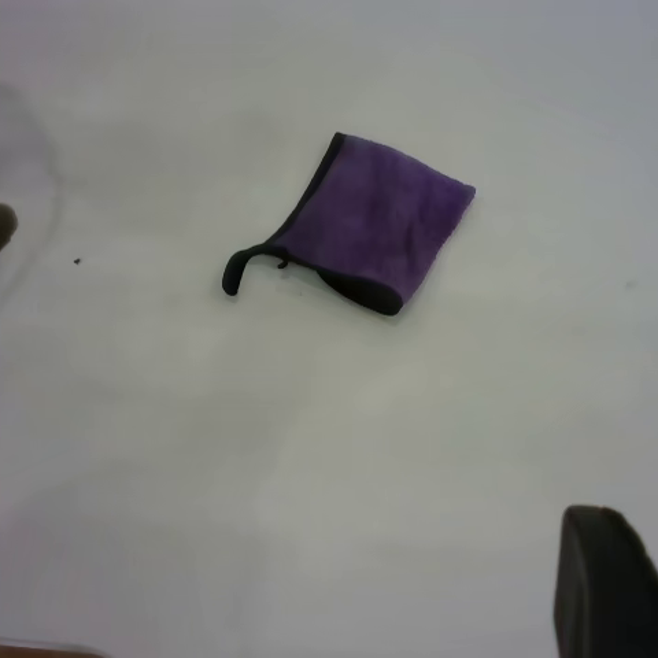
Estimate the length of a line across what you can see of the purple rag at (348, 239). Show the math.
True size ≈ 10.6 cm
Edge pixels: (295, 207), (421, 284)
Apparent size = √((421 − 295)² + (284 − 207)²) = 148 px
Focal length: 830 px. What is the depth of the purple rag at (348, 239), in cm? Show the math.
Distance = focal length × true size / apparent size = 830 × 10.6 / 148 = 59.4 cm
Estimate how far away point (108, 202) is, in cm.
58.3
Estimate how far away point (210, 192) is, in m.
0.591
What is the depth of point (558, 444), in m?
0.505
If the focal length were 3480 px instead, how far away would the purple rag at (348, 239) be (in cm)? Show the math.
Distance = focal length × true size / apparent size = 3480 × 10.6 / 148 = 249.2 cm
